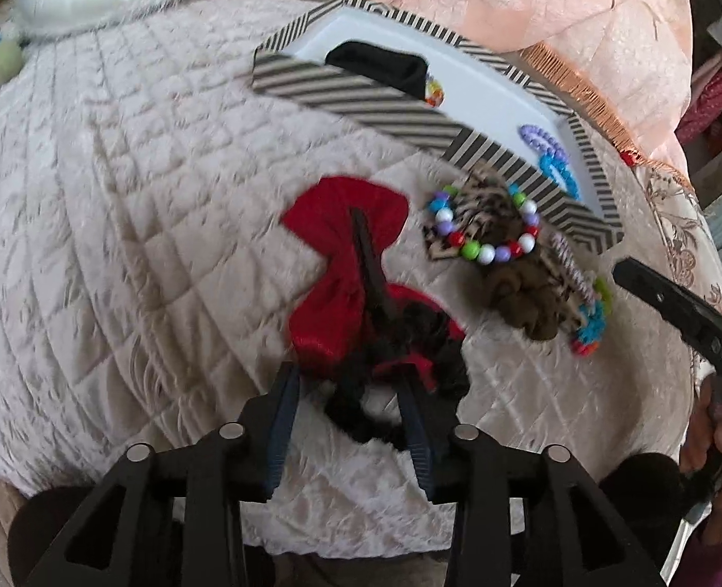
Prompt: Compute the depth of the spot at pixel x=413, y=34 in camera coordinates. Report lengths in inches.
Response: ~11.3 inches

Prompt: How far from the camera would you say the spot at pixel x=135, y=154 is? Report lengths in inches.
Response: ~5.6 inches

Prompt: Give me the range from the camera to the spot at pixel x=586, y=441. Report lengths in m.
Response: ~0.164 meters

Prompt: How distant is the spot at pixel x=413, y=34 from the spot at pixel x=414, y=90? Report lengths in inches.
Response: ~8.4 inches

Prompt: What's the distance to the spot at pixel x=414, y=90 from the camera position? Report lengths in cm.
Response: ~17.4 centimeters

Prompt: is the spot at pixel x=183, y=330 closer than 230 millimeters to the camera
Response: yes

